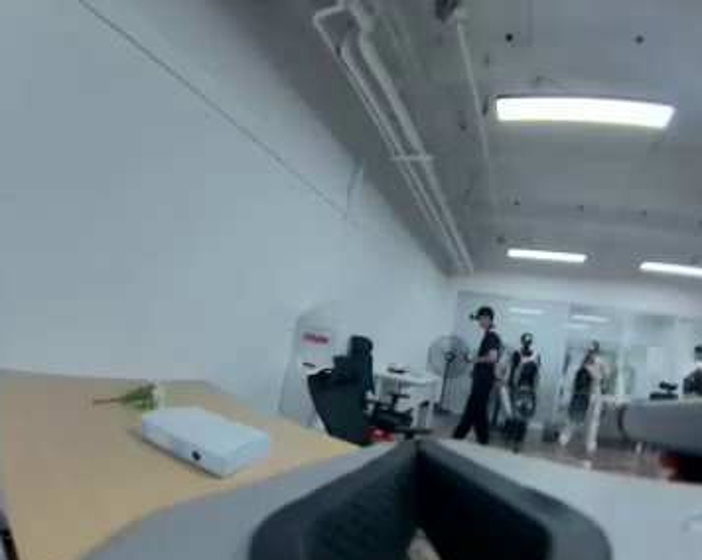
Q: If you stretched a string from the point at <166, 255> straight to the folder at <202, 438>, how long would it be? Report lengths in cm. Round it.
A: 101 centimetres
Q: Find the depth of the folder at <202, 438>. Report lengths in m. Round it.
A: 0.76 metres
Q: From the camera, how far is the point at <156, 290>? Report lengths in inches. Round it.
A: 55 inches
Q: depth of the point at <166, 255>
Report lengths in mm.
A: 1428 millimetres
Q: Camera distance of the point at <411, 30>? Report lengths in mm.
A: 2135 millimetres
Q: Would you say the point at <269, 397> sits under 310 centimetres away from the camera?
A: yes
